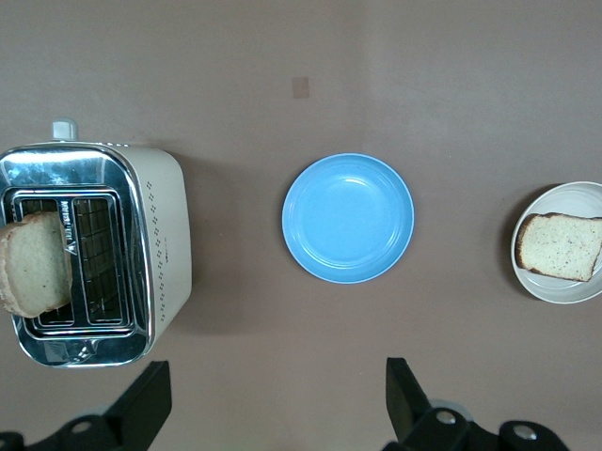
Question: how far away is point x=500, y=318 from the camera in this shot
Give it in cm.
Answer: around 61.1 cm

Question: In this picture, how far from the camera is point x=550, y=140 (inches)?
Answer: around 21.9 in

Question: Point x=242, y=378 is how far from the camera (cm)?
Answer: around 61.6 cm

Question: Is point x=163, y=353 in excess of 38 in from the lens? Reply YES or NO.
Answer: NO

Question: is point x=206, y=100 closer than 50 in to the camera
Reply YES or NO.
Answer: YES

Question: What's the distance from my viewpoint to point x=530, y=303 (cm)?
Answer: around 60.8 cm

